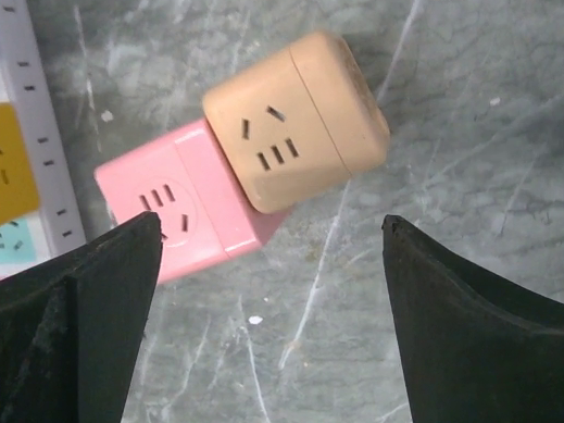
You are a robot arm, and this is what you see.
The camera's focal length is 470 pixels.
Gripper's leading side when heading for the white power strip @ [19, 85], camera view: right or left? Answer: Left
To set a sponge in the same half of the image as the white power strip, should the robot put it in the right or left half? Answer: Left
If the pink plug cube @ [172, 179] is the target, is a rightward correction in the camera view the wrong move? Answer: Yes
